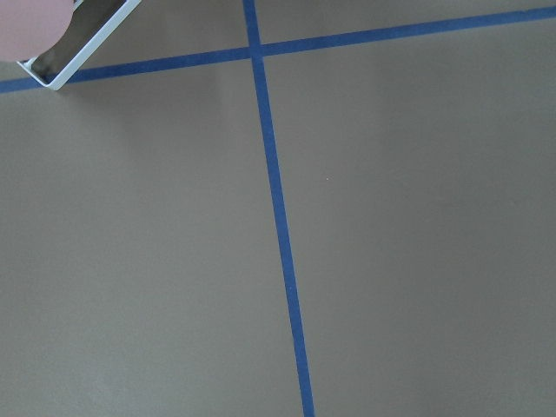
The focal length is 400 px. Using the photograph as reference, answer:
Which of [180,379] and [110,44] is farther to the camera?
[180,379]

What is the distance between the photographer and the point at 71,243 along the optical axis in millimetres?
345

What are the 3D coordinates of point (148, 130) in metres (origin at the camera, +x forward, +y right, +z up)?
(0.339, -0.109, 0.067)

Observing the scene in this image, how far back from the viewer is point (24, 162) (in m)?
0.34

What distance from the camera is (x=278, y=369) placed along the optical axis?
1.184 ft

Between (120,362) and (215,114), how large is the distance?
0.761ft

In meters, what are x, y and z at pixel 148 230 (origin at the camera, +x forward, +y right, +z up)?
(0.346, -0.112, -0.017)

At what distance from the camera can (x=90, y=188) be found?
0.34 metres

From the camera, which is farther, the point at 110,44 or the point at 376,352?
the point at 376,352

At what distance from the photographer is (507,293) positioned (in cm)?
36.3

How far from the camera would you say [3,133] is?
0.34 meters

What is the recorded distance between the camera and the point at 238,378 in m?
0.36

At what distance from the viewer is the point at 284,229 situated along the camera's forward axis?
35.1 cm

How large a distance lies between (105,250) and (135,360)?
0.332 feet

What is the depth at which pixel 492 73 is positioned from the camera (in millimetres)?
346

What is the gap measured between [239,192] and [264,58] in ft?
0.37

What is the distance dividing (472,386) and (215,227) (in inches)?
10.81

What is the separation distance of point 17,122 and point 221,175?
0.571ft

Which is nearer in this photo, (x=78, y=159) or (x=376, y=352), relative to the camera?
(x=78, y=159)

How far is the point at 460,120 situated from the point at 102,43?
1.010ft

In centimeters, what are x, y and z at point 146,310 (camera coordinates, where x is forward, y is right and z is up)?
(35.2, -11.5, -8.7)
